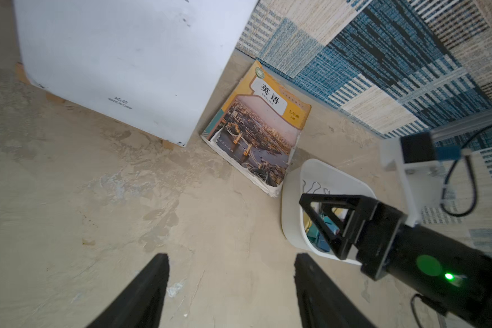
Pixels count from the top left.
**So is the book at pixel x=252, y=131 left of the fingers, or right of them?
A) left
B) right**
B

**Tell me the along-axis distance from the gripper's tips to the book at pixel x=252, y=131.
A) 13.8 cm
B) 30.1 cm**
B

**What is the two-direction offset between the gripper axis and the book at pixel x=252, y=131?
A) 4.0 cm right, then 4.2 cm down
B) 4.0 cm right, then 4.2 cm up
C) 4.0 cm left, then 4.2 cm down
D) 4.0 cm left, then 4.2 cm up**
A

